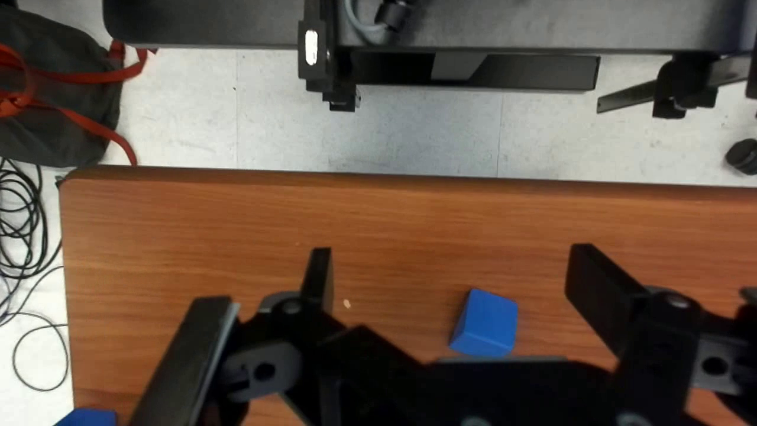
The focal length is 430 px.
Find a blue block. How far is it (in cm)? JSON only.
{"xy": [488, 320], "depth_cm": 25.2}
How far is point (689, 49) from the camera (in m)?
0.276
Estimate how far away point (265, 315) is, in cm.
11.2
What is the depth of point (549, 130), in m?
0.987
